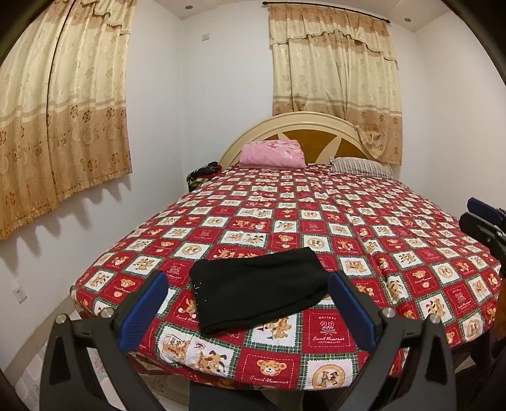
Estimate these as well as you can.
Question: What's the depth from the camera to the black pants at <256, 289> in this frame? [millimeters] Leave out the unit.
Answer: 342

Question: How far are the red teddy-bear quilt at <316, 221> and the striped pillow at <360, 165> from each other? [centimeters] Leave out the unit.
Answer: 121.6

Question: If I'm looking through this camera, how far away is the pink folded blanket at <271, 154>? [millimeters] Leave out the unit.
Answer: 1558

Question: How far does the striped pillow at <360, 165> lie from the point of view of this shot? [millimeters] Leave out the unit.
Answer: 1469

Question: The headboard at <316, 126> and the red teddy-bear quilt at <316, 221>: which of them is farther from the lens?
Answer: headboard

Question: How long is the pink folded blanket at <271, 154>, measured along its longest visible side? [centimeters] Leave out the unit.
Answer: 55.6

